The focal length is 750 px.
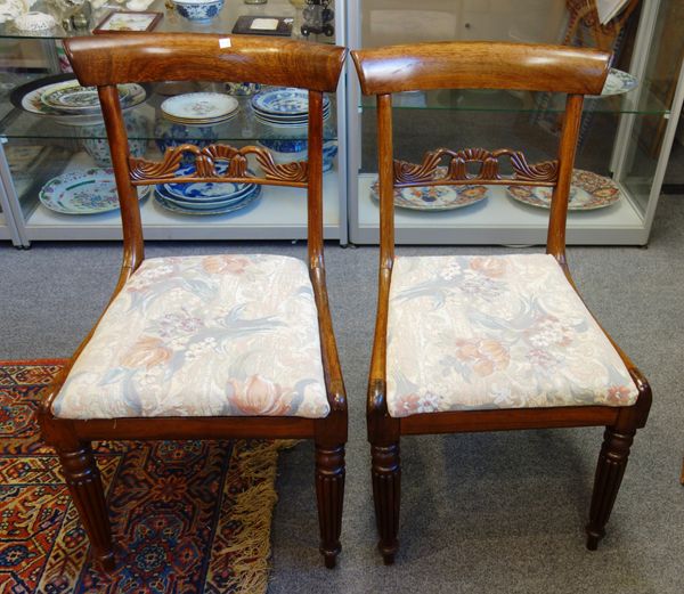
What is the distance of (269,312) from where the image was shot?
1.31 meters

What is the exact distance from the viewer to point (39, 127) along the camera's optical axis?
7.14 ft

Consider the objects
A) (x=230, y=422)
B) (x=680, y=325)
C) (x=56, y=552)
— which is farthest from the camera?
(x=680, y=325)

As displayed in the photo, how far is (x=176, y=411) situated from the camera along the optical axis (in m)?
1.15

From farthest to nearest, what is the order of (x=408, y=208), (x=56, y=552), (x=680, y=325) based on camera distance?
(x=408, y=208), (x=680, y=325), (x=56, y=552)

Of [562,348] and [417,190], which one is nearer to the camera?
[562,348]

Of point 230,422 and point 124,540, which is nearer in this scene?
point 230,422

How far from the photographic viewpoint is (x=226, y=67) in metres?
1.35

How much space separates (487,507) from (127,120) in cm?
147

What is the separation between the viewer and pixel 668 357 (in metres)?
1.86

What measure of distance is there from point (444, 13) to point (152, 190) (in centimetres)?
107

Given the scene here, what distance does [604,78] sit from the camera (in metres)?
1.34

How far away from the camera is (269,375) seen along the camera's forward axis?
117cm

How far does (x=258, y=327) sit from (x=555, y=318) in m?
0.51

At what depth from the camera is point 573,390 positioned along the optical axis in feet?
3.84

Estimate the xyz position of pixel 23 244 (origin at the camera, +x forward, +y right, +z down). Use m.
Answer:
(2.29, -0.97, -0.16)

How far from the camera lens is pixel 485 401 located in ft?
3.83

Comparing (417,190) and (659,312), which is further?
(417,190)

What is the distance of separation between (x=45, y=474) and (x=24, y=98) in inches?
46.5

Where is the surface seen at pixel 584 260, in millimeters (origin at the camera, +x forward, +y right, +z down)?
(2246, 722, -109)

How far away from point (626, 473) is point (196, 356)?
940 millimetres

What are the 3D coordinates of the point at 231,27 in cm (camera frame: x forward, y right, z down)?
(199, -29, -71)

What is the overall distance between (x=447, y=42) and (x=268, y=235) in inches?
41.4
